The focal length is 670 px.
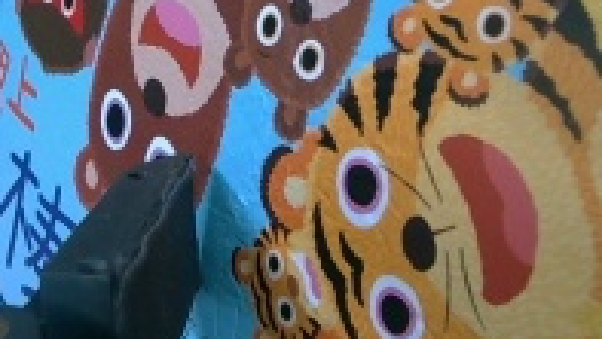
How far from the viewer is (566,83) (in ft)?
0.192

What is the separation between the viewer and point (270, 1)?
0.278 ft

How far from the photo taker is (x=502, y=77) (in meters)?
0.063

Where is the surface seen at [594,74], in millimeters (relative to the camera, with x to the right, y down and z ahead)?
(26, -8, 57)

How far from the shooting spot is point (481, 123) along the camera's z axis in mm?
65

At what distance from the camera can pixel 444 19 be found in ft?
0.221

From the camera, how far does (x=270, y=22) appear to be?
85 millimetres

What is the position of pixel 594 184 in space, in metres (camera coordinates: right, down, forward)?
(0.026, 0.001, 0.057)

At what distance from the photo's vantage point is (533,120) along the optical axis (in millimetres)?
61

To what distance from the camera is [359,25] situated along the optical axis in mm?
75

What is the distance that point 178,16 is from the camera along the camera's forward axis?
98 millimetres
